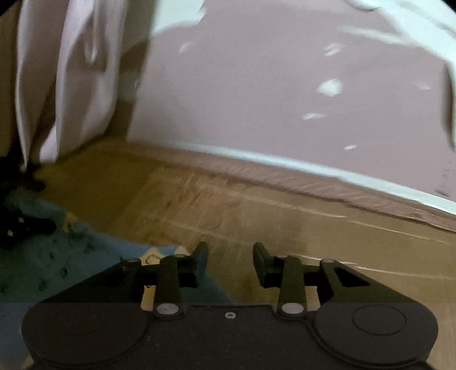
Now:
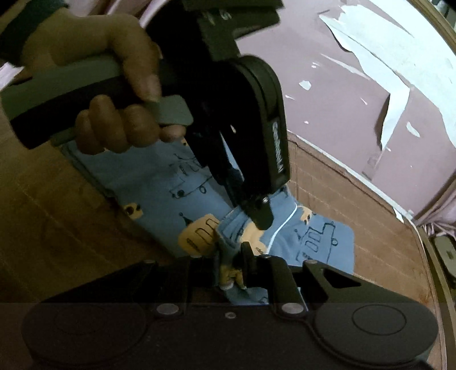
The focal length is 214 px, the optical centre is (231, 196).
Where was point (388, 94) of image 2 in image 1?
[444, 63]
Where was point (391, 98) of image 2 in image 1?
[450, 67]
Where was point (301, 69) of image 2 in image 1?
[314, 64]
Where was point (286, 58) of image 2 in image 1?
[283, 55]
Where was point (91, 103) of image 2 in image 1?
out of view
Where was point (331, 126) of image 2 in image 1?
[387, 141]
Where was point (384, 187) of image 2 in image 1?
out of view
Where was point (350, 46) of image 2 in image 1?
[369, 1]
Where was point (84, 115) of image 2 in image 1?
out of view
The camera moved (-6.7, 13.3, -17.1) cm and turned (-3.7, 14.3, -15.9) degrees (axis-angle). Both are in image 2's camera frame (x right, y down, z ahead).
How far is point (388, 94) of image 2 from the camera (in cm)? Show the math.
Same point in image 1: (444, 63)
Lens distortion: too large to triangulate
Estimated depth ≈ 38.6 cm
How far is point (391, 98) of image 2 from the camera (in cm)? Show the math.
Same point in image 1: (450, 67)
Lens distortion: too large to triangulate
Estimated depth ≈ 38.4 cm
